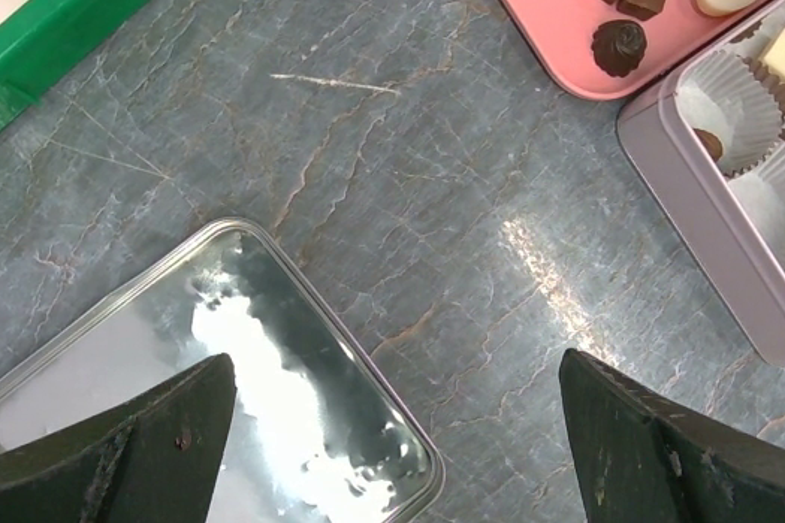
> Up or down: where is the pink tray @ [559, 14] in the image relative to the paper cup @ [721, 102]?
up
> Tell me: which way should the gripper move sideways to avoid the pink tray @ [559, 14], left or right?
left
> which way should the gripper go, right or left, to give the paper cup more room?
left
